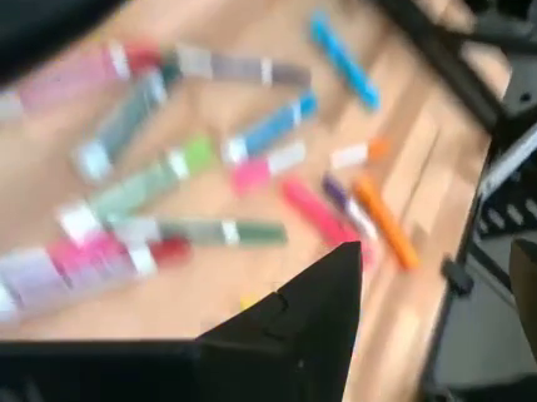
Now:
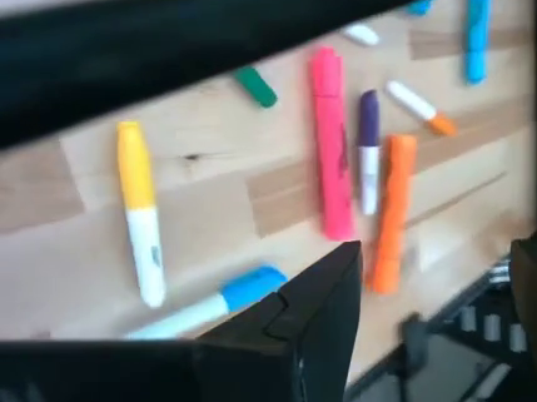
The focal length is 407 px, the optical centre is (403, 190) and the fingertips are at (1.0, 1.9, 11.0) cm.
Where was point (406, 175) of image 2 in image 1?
[378, 198]
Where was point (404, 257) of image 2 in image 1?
[413, 237]
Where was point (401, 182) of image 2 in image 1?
[378, 204]
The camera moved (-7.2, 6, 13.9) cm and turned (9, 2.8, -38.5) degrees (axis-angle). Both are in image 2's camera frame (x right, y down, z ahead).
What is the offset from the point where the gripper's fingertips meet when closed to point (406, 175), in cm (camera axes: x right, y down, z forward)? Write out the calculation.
Match in image 1: (378, 198)
Lens distortion: small
With the camera's turn undone = (378, 198) rotated by (-9, -2.8, 38.5) degrees = (339, 234)
Disparity in x = 339 - 406 = -67 px
Pixels from centre = 339 - 403 = -64 px
Depth = (focal length * move right - pixels from centre * move ahead) / disparity = (407 * (-7.2) - (-64) * 13.9) / (-67) = (-2930.4 - (-889.6)) / (-67) = -2040.8 / (-67) = 30.5 cm
Right of the camera = (x - centre x) * depth / focal length = (406 - 403) * 30.5 / 407 = 0.2 cm
Down from the camera = (y - centre y) * depth / focal length = (175 - 190) * 30.5 / 407 = -1.1 cm
From the fingertips = (right, down, depth) - fingertips = (0.2, -1.1, 30.5) - (1.0, 1.9, 11.0) = (-0.8, -3.0, 19.5) cm
Between the fingers? no
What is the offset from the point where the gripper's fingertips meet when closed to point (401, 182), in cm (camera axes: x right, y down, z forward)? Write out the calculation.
Match in image 1: (378, 204)
Lens distortion: small
With the camera's turn undone = (378, 204) rotated by (-9, -2.8, 38.5) degrees = (335, 239)
Disparity in x = 335 - 401 = -66 px
Pixels from centre = 335 - 403 = -68 px
Depth = (focal length * move right - pixels from centre * move ahead) / disparity = (407 * (-7.2) - (-68) * 13.9) / (-66) = (-2930.4 - (-945.2)) / (-66) = -1985.2 / (-66) = 30.1 cm
Right of the camera = (x - centre x) * depth / focal length = (401 - 403) * 30.1 / 407 = -0.1 cm
Down from the camera = (y - centre y) * depth / focal length = (182 - 190) * 30.1 / 407 = -0.6 cm
From the fingertips = (right, down, depth) - fingertips = (-0.1, -0.6, 30.1) - (1.0, 1.9, 11.0) = (-1.1, -2.5, 19.1) cm
Between the fingers? no
